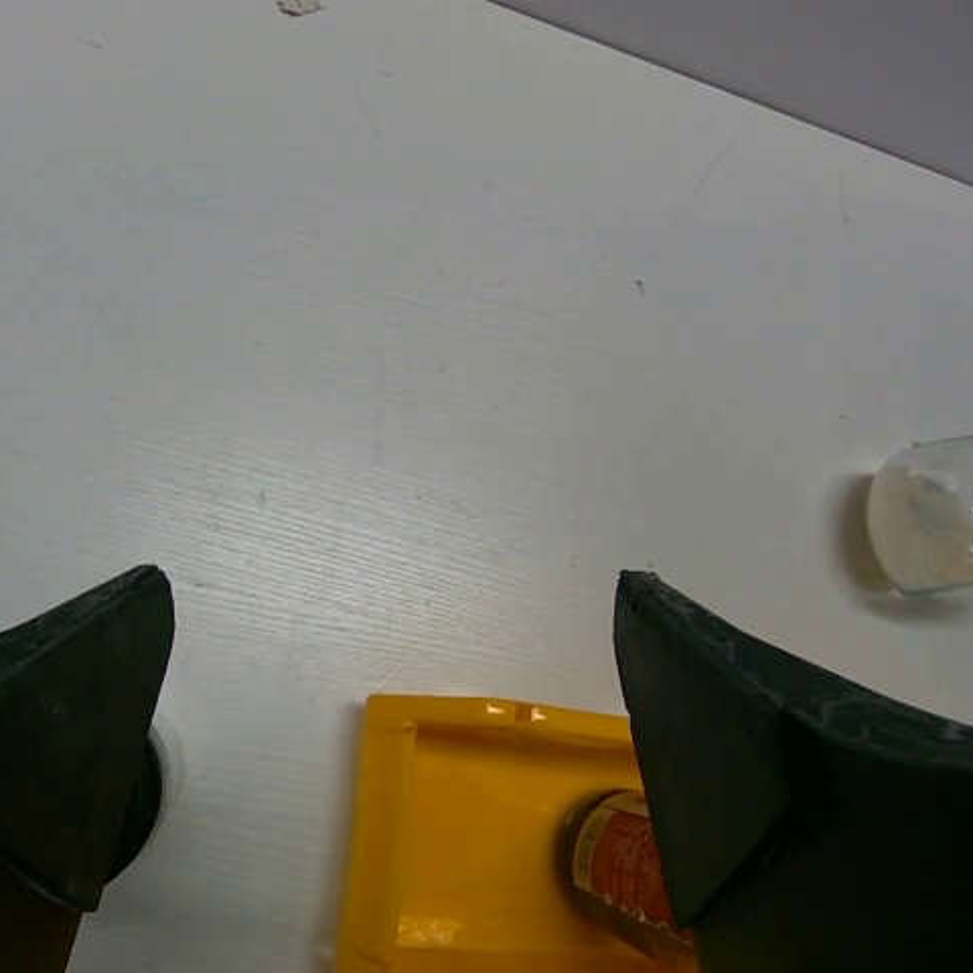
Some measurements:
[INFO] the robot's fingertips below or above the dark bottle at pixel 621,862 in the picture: above
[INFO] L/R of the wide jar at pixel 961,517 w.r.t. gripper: right
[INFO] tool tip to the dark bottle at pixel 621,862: 23 cm
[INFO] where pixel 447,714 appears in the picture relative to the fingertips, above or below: below
